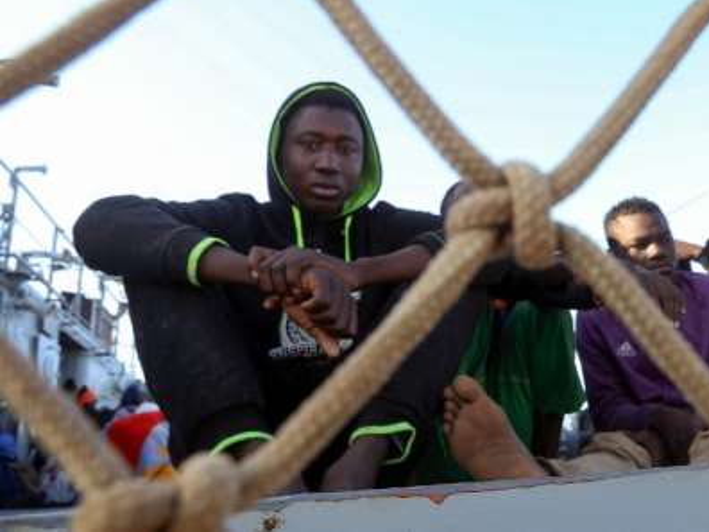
Seen from the camera, the man in black hoodie located at (280, 294) lies at a depth of 2.86 m.
